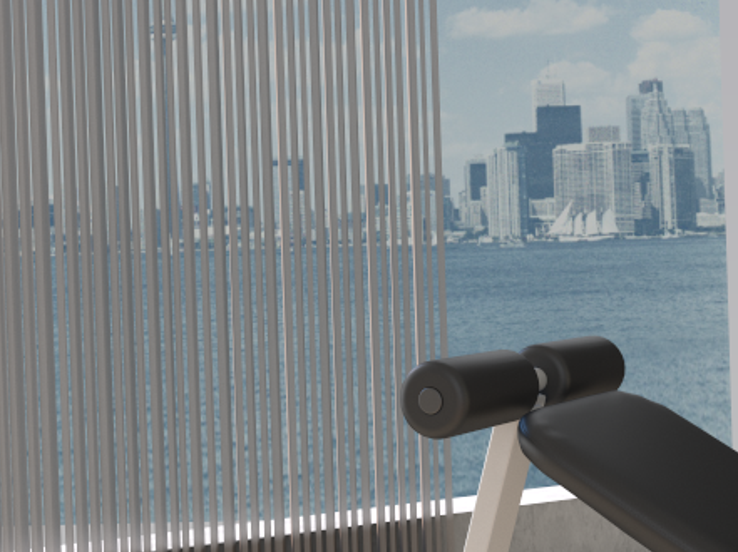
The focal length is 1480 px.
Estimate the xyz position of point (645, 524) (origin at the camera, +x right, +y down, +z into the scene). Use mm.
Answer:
(271, 244, 1459)

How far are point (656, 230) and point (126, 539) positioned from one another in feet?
98.8

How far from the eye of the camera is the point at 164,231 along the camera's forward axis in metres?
3.01

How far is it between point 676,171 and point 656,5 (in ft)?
11.9

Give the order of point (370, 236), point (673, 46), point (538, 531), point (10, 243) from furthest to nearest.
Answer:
point (673, 46) → point (538, 531) → point (370, 236) → point (10, 243)

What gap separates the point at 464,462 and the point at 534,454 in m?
31.3

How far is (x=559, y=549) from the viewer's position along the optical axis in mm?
3545

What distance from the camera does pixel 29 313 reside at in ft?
9.44

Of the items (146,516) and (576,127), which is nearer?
(146,516)

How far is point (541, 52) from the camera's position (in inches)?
1274

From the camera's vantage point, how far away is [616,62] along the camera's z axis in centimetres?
3229

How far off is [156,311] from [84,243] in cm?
21

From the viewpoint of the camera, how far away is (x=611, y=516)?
1.48 metres

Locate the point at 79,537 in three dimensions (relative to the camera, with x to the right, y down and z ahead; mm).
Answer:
(-571, 517, 2923)

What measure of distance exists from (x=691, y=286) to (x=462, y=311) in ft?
16.4

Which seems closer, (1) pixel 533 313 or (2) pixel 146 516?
(2) pixel 146 516

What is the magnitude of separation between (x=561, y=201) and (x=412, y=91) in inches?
1158

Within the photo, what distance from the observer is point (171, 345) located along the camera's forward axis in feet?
9.94

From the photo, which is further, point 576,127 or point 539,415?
point 576,127

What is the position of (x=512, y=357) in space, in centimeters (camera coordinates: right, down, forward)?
(16, 9, 165)

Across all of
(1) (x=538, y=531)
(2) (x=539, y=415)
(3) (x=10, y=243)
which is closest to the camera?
(2) (x=539, y=415)

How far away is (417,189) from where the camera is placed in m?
3.28

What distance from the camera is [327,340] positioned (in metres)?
3.17
